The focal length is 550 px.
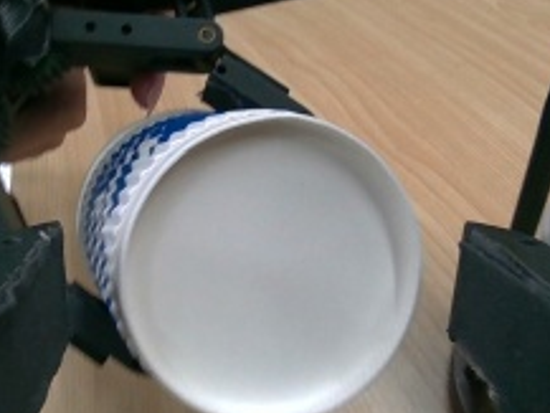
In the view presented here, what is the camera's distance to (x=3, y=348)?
2.58 inches

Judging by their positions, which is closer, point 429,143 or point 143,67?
point 143,67

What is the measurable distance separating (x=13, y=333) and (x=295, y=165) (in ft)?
0.220

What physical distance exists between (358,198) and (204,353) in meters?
0.047

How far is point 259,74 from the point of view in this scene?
0.166 m

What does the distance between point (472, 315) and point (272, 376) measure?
0.043 metres

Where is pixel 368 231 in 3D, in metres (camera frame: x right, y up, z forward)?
(0.020, -0.006, 0.123)

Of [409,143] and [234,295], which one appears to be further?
[409,143]

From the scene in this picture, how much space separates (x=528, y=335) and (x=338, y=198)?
5.0 centimetres

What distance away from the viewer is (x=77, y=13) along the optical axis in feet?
0.507

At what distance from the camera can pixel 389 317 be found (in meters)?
0.123

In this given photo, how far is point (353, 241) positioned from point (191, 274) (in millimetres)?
36

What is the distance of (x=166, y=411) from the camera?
7.99 inches

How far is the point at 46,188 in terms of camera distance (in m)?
0.317

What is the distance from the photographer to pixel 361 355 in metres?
0.121

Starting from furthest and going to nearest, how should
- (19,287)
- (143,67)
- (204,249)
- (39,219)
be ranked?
(39,219) → (143,67) → (204,249) → (19,287)

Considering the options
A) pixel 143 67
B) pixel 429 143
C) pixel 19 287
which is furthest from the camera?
pixel 429 143

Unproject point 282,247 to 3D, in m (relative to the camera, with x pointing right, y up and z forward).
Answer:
(0.001, -0.009, 0.118)

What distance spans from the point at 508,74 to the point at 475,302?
32.7 centimetres

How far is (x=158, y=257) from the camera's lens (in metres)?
0.111

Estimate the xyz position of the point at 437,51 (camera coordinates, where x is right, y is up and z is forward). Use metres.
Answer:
(0.115, 0.111, 0.414)

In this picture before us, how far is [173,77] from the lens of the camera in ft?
1.356

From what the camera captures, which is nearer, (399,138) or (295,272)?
(295,272)
